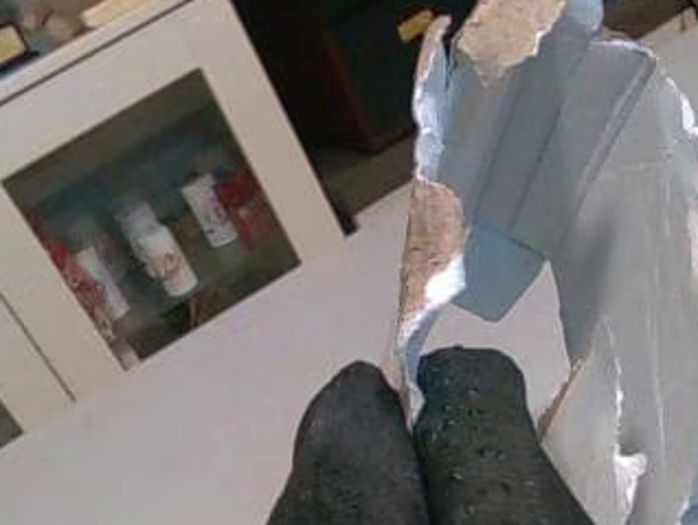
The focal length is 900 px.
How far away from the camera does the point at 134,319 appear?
1.01 metres

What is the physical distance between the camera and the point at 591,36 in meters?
0.12

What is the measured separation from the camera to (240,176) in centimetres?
103.3

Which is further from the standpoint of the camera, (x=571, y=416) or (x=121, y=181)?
(x=121, y=181)

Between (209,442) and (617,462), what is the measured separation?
338 millimetres

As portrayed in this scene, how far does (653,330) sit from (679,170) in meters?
0.02

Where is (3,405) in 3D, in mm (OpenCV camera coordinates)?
(-374, 154, 949)

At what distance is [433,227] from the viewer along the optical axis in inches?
4.22

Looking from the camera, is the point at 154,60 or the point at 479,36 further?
the point at 154,60

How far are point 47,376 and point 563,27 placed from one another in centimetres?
91.2

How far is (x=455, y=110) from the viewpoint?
0.412ft

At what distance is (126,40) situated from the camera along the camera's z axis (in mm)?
920

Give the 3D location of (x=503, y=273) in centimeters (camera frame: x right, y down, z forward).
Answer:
(2.6, 0.2, 15.3)

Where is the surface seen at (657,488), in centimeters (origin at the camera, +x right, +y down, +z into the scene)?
(4.1, 3.0, 11.9)

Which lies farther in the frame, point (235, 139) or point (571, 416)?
point (235, 139)

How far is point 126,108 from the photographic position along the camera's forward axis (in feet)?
3.06

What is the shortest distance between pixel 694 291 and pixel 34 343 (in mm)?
908

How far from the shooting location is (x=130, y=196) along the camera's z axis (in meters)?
1.00

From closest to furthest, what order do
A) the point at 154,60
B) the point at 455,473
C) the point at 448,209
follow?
the point at 455,473
the point at 448,209
the point at 154,60

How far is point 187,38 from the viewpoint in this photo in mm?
940

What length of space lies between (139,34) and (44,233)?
23.1 cm

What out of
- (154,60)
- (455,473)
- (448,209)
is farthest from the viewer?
(154,60)
